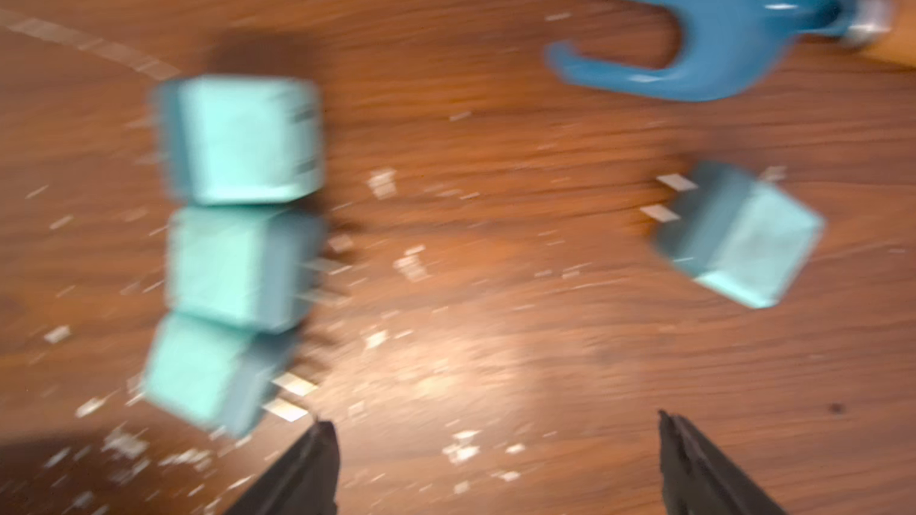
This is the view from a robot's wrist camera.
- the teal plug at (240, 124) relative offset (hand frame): left: 87 mm, up: 50 mm, forward: 80 mm
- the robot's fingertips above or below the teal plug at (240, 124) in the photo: below
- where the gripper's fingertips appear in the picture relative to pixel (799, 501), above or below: above
